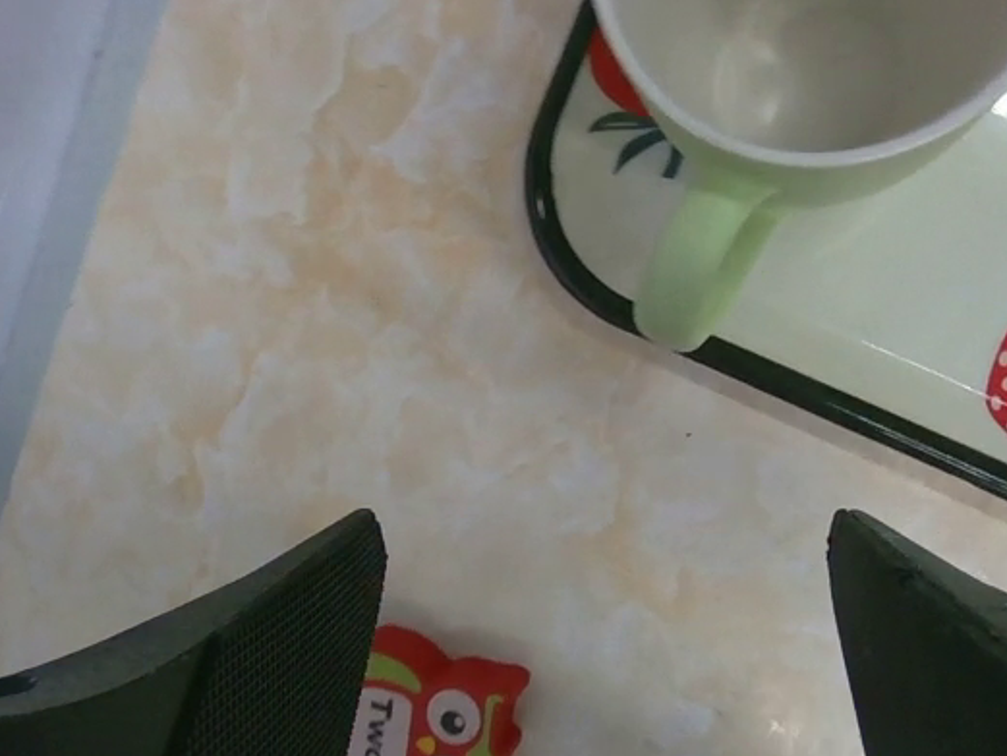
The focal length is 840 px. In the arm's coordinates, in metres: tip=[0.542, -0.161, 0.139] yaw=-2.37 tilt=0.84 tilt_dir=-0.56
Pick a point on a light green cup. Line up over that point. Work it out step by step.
Light green cup: pixel (816, 68)
Spot straight below the gripper: (695, 468)
Offset right in the image ≈ 0.034 m
Offset up in the image ≈ 0.114 m
Image right, in the arm's axes = (cos(yaw), sin(yaw)) = (cos(-2.37), sin(-2.37)) = (-0.717, -0.697)
Image up, in the arm's axes = (-sin(yaw), cos(yaw)) = (0.697, -0.717)
Move = offset right · image right + offset up · image up = 0.034 · (-0.717, -0.697) + 0.114 · (0.697, -0.717) = (0.055, -0.105) m
Goal = tip + move = (0.542, -0.161) + (0.055, -0.105) = (0.597, -0.266) m
Distance to move = √(0.055² + (-0.105)²) = 0.119 m
Lined up before moving (within 0.02 m)? 0.119 ≥ 0.02, so no
